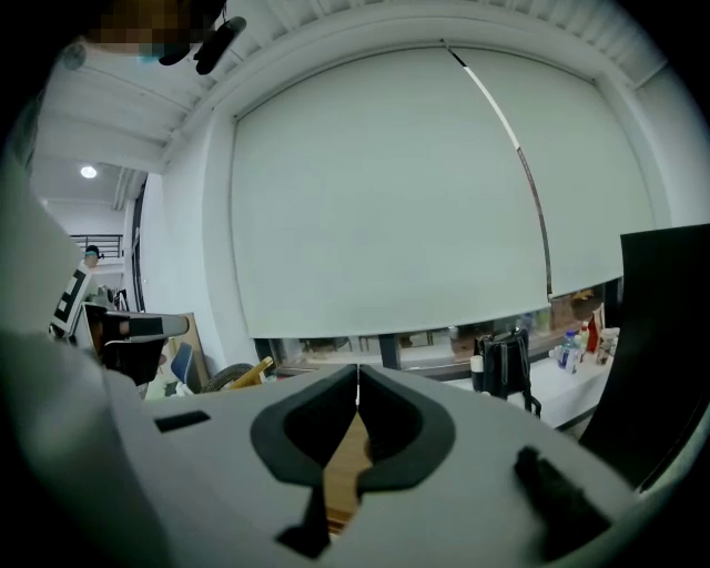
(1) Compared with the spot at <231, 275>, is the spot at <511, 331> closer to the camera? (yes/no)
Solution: Yes.
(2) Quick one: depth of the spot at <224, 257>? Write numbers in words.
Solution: Ninety-two centimetres.
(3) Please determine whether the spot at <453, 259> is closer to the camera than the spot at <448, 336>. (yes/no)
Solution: Yes.
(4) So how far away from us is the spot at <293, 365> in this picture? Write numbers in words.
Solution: One hundred twenty-two centimetres.
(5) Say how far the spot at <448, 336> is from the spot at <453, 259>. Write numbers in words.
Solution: Sixty-seven centimetres.
